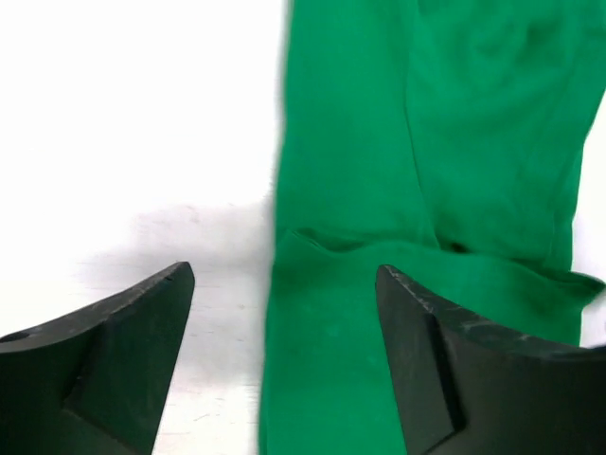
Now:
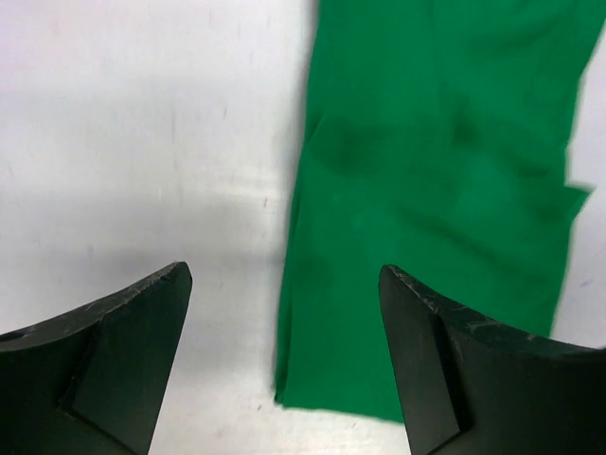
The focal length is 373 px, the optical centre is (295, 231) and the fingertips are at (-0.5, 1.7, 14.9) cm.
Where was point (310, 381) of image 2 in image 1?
out of view
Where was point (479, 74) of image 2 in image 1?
[462, 163]
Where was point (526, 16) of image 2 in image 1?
[513, 93]
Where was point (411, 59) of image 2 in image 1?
[385, 152]
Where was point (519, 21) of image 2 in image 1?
[504, 99]
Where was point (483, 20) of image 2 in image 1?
[463, 102]
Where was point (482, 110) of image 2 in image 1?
[467, 203]
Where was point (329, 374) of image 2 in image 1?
out of view
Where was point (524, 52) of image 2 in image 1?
[512, 132]
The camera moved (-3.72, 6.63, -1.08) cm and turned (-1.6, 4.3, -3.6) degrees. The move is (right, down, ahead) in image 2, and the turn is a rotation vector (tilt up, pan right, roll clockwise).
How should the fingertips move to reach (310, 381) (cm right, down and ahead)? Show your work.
Same point in image 1: out of view, so can't triangulate
Depth by eye ≈ 24.6 cm
Right of the camera = (x − centre x) × depth ÷ focal length = (310 − 295) × 24.6 ÷ 373 = 1.0 cm
Down from the camera = (y − centre y) × depth ÷ focal length = (381 − 231) × 24.6 ÷ 373 = 9.9 cm
Offset = (right, down, depth) − fingertips = (1.0, 9.9, 24.6) − (-0.5, 1.7, 14.9) = (1.5, 8.2, 9.7) cm
Between the fingers? no
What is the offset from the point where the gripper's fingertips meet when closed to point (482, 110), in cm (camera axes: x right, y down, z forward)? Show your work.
Same point in image 1: (467, 203)
Lens distortion: small
Without the rotation = (467, 203) rotated by (1.6, -4.3, 3.6) degrees = (436, 203)
Shift in y = 203 − 110 = 93 px
Pixels from centre = 203 − 231 = -28 px
Depth = (focal length × move down − pixels from centre × move ahead) ÷ shift = (373 × 6.63 − (-28) × (-1.08)) ÷ 93 = (2472.99 − 30.24) ÷ 93 = 2442.75 ÷ 93 = 26.3 cm
Right of the camera ≈ 13.4 cm
Down from the camera ≈ -8.6 cm
Offset = (right, down, depth) − fingertips = (13.4, -8.6, 26.3) − (-0.5, 1.7, 14.9) = (13.9, -10.3, 11.4) cm
Between the fingers? no
